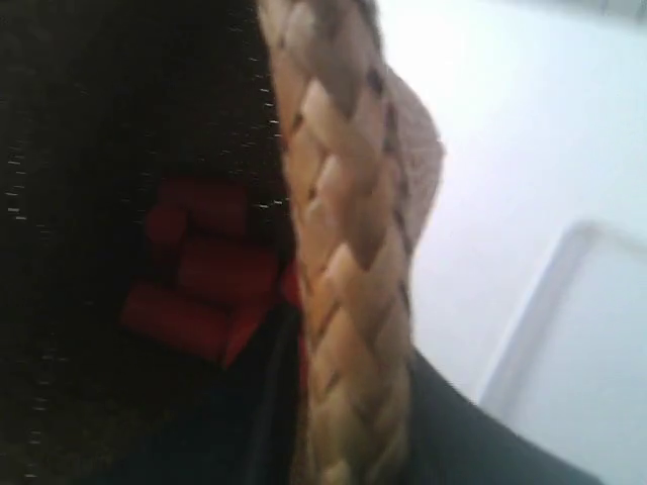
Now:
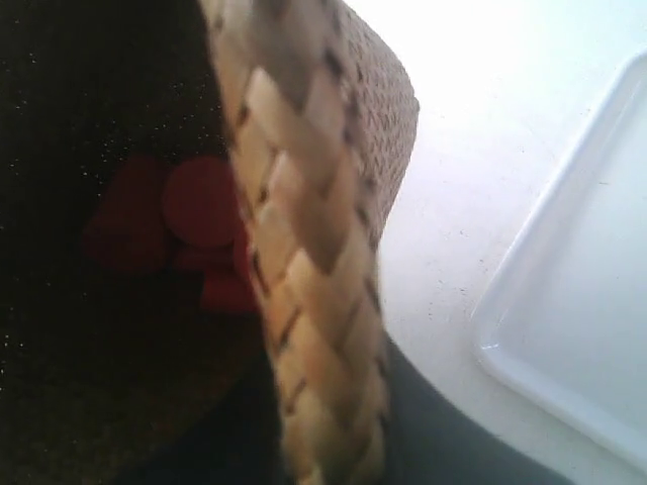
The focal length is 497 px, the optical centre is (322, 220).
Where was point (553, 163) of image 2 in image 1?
[499, 329]
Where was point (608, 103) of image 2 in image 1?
[539, 284]
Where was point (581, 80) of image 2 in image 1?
[518, 264]
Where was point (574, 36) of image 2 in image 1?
[512, 229]
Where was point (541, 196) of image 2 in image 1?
[490, 357]
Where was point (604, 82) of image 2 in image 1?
[535, 266]
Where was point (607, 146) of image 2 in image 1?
[540, 318]
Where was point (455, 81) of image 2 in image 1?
[422, 257]
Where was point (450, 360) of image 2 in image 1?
out of view
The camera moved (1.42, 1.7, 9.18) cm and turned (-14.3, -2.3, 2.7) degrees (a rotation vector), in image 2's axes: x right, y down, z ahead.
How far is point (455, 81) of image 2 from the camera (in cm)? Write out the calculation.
Same point in image 1: (422, 257)
Lens distortion: small
With the camera's turn undone = (422, 257) rotated by (14.3, 2.3, -2.7) degrees = (443, 126)
Shift in y = 126 - 81 = 45 px
Pixels from centre = 126 - 220 = -94 px
Depth = (focal length · move down - pixels from centre · move ahead) / shift = (497 · 1.7 - (-94) · 9.18) / 45 = (844.9 - (-862.92)) / 45 = 1707.82 / 45 = 38.0 cm
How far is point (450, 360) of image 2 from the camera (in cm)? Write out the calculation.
Same point in image 1: out of view, so can't triangulate
Depth by eye ≈ 31.4 cm
